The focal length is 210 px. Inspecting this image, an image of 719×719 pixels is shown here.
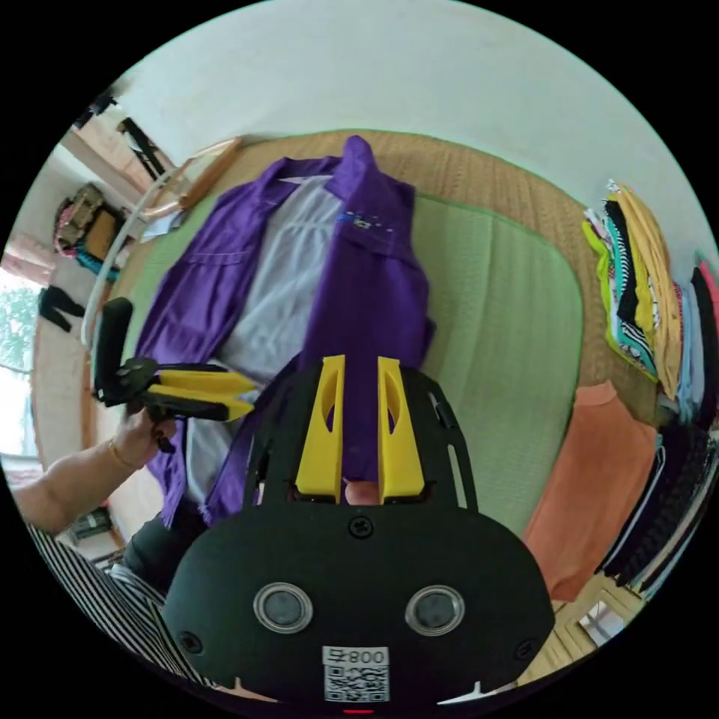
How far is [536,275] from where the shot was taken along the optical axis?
28.0 cm

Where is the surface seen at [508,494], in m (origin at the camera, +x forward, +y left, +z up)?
(0.250, -0.230, -0.206)

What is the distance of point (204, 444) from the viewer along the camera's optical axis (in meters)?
0.280

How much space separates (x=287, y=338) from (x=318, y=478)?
10.97 inches

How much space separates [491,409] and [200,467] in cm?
49.2

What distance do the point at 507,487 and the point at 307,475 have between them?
347 millimetres

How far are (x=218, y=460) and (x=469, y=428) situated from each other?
40.2cm

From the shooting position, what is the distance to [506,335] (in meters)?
0.278

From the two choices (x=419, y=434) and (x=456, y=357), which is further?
(x=456, y=357)

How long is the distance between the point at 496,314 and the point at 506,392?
0.120 m

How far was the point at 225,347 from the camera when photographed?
0.320 m

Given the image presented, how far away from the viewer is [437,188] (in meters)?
0.336

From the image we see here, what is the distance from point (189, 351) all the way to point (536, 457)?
0.642 meters

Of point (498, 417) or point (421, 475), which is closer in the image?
point (421, 475)

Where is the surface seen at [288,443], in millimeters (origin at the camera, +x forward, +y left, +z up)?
(71, 27, -28)

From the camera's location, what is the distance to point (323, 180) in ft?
1.175

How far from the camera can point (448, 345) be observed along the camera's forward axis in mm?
288

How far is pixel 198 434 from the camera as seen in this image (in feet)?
0.915

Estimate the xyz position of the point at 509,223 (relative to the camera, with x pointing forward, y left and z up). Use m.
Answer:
(0.298, -0.288, 0.279)

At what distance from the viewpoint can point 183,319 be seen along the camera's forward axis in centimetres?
34.6

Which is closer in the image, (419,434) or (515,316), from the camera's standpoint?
(419,434)
